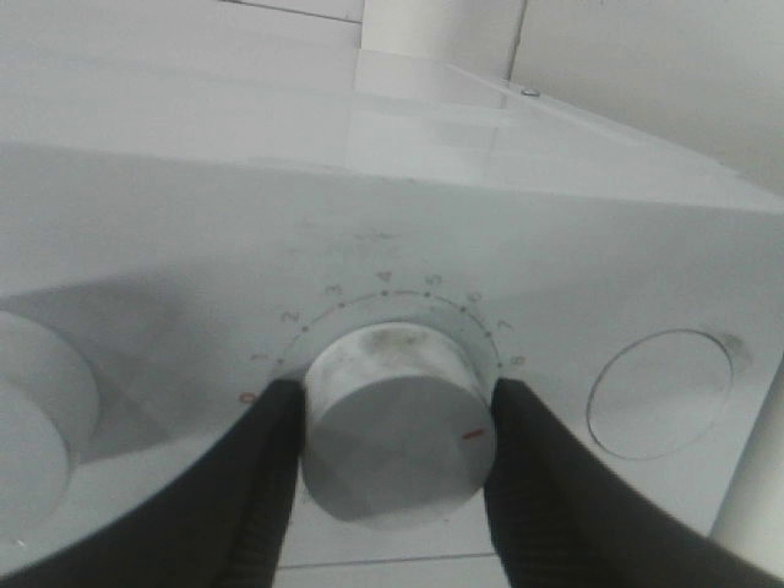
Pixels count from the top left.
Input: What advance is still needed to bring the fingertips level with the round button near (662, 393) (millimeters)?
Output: Still 12 millimeters.
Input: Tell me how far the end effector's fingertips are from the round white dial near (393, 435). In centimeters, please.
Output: My estimate: 1.6 centimeters.
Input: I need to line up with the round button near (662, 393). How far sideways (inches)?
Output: 2.3 inches to the right, more or less.
